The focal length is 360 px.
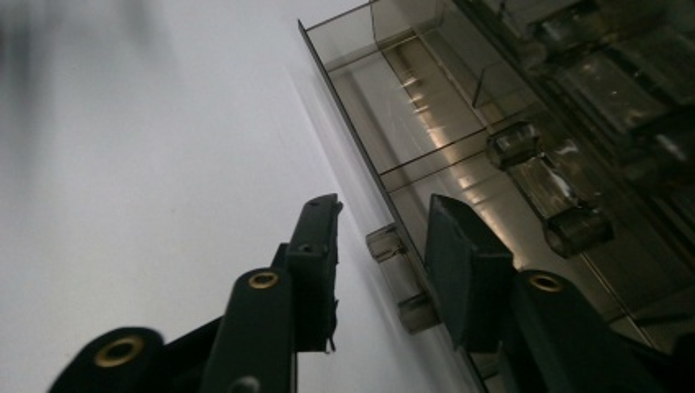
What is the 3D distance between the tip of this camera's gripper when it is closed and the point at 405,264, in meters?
0.03

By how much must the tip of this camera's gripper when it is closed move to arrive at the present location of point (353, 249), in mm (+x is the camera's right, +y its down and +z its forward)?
(-6, 15, 30)

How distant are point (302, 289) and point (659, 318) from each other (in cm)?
7.5

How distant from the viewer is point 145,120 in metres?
0.19

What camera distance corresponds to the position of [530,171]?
89 millimetres

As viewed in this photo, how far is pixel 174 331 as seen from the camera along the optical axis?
0.14m

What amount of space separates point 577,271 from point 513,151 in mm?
63

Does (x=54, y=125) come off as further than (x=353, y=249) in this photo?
Yes

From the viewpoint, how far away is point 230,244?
0.15 m

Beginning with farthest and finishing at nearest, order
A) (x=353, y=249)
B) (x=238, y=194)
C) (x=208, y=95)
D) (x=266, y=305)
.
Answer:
(x=208, y=95)
(x=238, y=194)
(x=353, y=249)
(x=266, y=305)

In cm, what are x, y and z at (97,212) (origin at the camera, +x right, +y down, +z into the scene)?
(-12.2, 0.8, 17.3)

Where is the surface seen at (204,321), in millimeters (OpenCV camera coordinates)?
(-57, 50, 141)

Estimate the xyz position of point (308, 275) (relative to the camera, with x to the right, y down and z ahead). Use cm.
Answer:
(-0.8, 1.6, 7.3)

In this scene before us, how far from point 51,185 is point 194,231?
0.09m

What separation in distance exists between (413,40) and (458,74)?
1.23 inches

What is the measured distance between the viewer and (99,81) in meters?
0.21

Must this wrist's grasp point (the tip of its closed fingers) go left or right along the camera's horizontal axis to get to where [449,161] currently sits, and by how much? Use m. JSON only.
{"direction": "right", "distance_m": 0.034}

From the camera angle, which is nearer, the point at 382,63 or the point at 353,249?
the point at 353,249

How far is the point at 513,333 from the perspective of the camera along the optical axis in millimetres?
65

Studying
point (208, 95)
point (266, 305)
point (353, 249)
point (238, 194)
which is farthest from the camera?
point (208, 95)

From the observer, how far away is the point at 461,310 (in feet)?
0.24

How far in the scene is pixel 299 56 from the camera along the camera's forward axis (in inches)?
7.54

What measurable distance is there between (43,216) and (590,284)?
24.3 cm

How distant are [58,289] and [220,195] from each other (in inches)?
3.30

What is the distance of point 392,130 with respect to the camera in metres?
0.16

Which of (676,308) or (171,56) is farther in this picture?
(171,56)

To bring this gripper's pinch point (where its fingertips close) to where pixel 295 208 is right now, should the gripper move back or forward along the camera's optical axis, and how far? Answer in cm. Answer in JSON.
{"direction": "forward", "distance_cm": 4.2}
